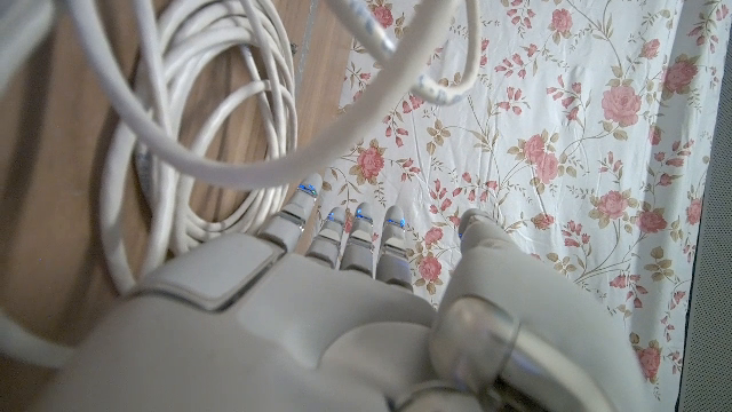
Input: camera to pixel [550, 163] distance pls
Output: 56.1 centimeters
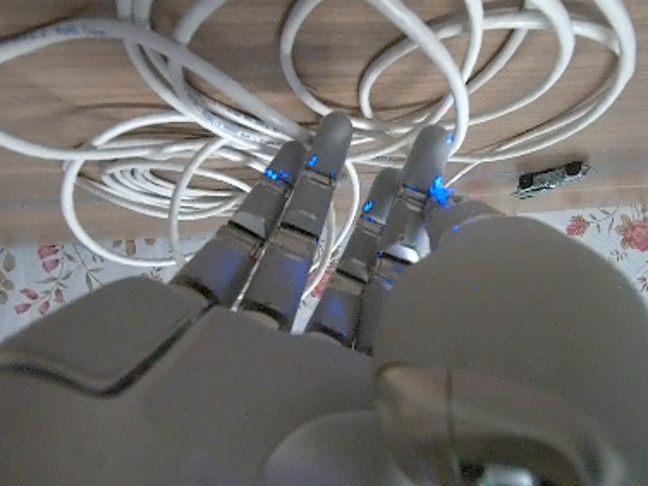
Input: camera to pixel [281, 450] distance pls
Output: 5.5 centimeters
